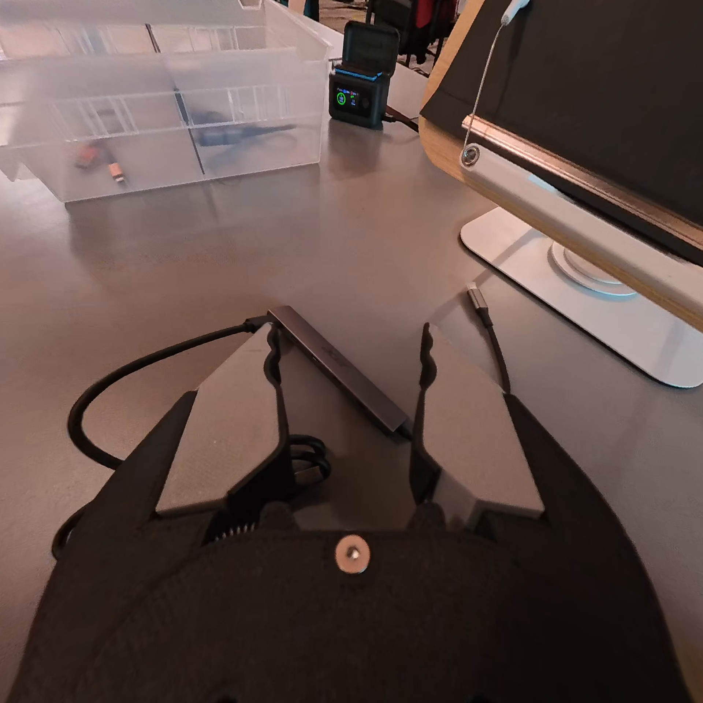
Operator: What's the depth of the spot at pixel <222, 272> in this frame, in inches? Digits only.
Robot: 9.8
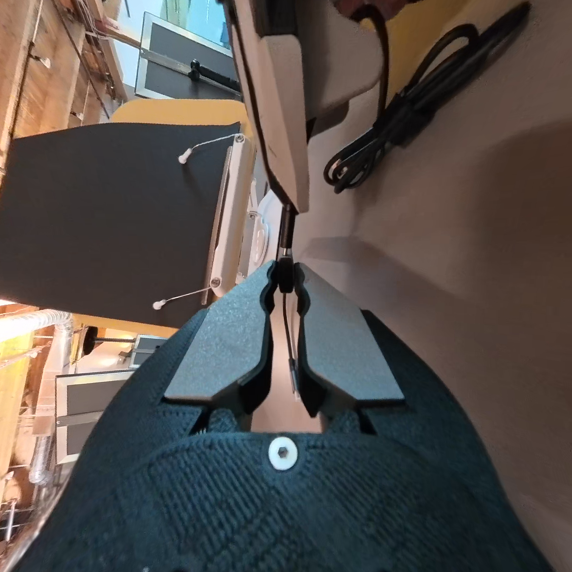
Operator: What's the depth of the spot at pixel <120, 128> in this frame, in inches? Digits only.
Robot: 14.3
